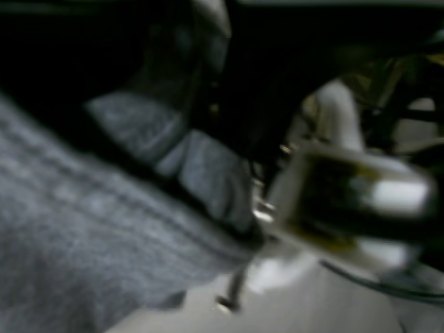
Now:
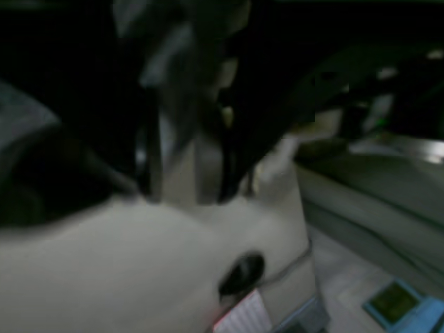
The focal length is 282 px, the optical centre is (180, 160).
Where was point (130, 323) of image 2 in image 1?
out of view
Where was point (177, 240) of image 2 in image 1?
out of view
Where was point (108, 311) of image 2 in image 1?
out of view
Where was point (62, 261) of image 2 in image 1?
out of view
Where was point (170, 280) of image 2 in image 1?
out of view
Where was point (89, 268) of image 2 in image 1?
out of view
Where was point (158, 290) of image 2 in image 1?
out of view
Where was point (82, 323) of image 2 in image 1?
out of view
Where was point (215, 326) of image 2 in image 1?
out of view
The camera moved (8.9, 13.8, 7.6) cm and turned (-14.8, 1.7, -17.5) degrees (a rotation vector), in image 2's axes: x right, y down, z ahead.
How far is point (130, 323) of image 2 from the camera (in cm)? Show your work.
Match in image 1: out of view, so can't triangulate
Depth by eye: about 49.1 cm
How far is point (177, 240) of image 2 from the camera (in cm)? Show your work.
Match in image 1: out of view, so can't triangulate
Depth by eye: about 42.0 cm
